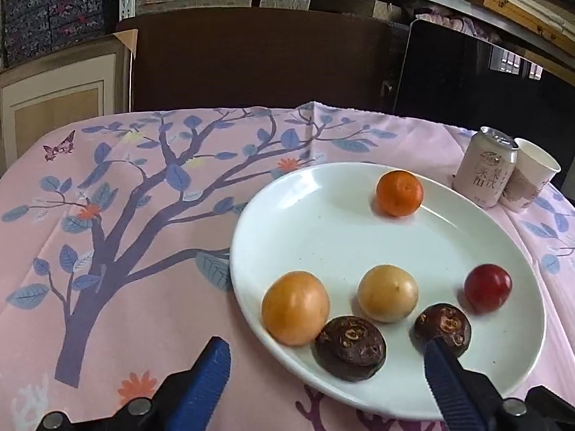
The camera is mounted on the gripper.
Placing cropped thumbnails of the paper cup and the pale yellow round fruit @ x=294, y=306 side by side in their original left-to-right order, which would be at the right end, the paper cup or the pale yellow round fruit @ x=294, y=306?
=> the paper cup
Calling sorted(objects, key=lambda o: o.y) on pixel coordinates with y pointing down, which is first, the paper cup or the small red tomato @ x=487, y=289?
=> the paper cup
Suppose a light puff of air blows the dark fruit @ x=350, y=346 slightly toward the camera's left. Do the dark fruit @ x=350, y=346 and the paper cup end up closer together or further apart?
=> further apart
If the small red tomato @ x=487, y=289 were exchanged with the dark fruit @ x=350, y=346, would the small red tomato @ x=487, y=289 have to travel rightward in the camera's view?
=> no
Scanning the photo from top to bottom, do you reach the paper cup before the pale yellow round fruit @ x=294, y=306?
=> yes
Which of the dark fruit @ x=350, y=346 or the paper cup could the wrist camera touch with a shorter straight move?
=> the dark fruit
